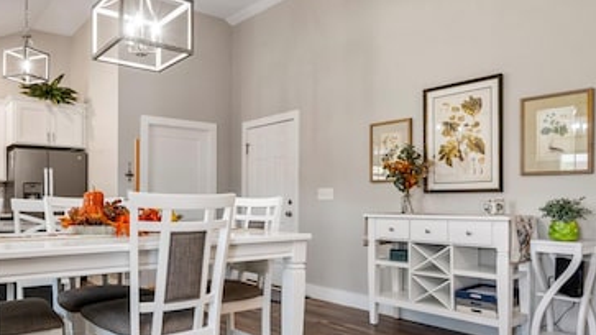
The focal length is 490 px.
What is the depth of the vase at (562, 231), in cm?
302.9
